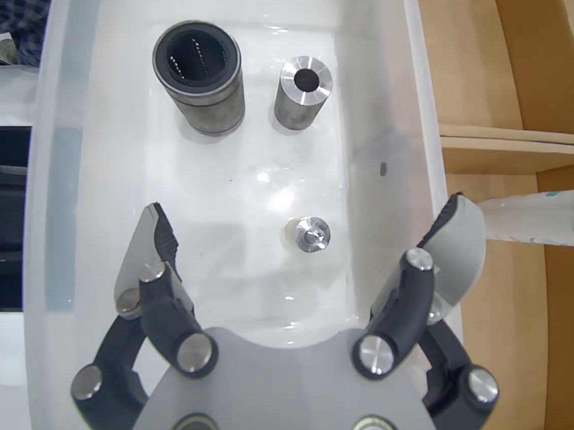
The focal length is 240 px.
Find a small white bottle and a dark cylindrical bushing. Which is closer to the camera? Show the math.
Small white bottle: at (519, 213), depth ≈ 18.0 cm
Dark cylindrical bushing: at (195, 57), depth ≈ 15.3 cm
Compare the depths: 15.3 < 18.0
Closer: dark cylindrical bushing
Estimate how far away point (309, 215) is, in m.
0.211
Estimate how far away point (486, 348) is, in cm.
21.8
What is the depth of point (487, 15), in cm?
26.8
